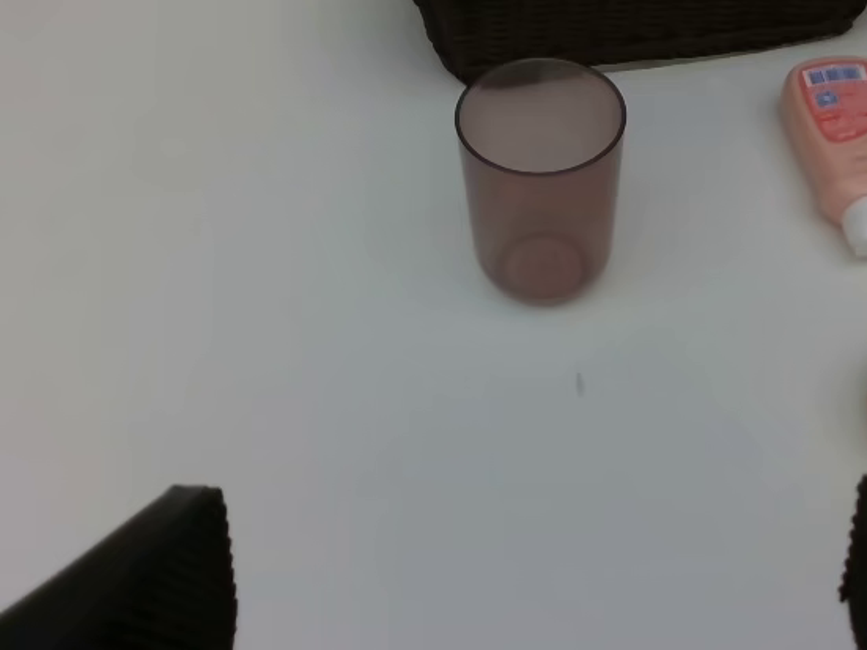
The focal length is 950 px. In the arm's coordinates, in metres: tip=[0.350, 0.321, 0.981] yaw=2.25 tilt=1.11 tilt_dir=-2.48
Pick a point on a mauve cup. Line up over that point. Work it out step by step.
Mauve cup: at (540, 123)
Going straight down, the gripper lands: below the image
Error right in the image ≈ 0.017 m
Error up in the image ≈ 0.258 m
Image right, in the arm's axes = (cos(yaw), sin(yaw)) = (cos(2.25), sin(2.25)) = (-0.628, 0.778)
Image up, in the arm's axes = (-sin(yaw), cos(yaw)) = (-0.778, -0.628)
Move = error right × image right + error up × image up = 0.017 × (-0.628, 0.778) + 0.258 × (-0.778, -0.628) = (-0.211, -0.149) m
New position = tip + move = (0.350, 0.321) + (-0.211, -0.149) = (0.139, 0.172) m
Length of the move = √((-0.211)² + (-0.149)²) = 0.258 m
Lined up before moving (within 0.02 m)? 0.258 ≥ 0.02, so no
